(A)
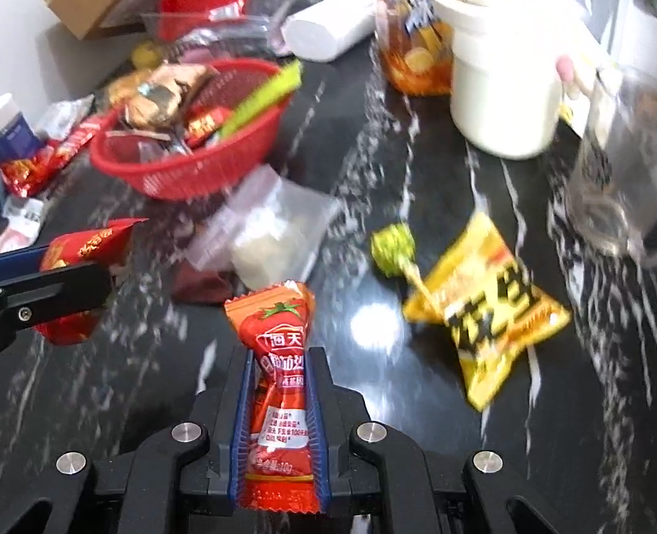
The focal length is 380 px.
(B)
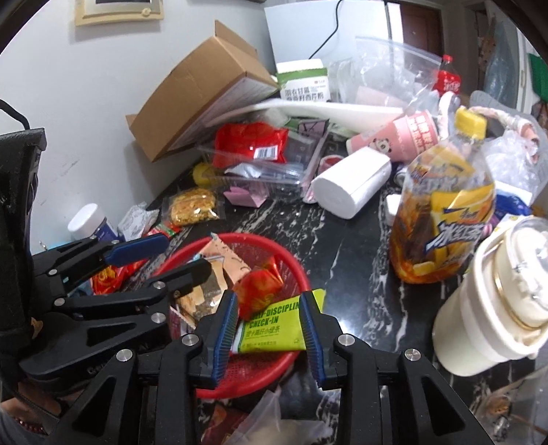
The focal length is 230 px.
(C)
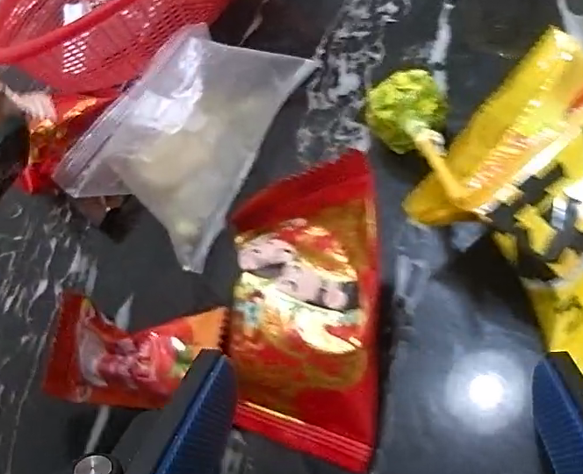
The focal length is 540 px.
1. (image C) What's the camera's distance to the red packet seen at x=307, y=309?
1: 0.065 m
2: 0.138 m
2: 0.138 m
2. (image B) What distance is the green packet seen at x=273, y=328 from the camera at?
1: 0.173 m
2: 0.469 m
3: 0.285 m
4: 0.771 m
1: 0.173 m
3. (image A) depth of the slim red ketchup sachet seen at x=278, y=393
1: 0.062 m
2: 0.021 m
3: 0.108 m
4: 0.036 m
3: 0.108 m
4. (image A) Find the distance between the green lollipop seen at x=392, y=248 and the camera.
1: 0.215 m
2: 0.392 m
1: 0.215 m
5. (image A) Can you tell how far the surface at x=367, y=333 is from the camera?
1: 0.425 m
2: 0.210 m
2: 0.210 m
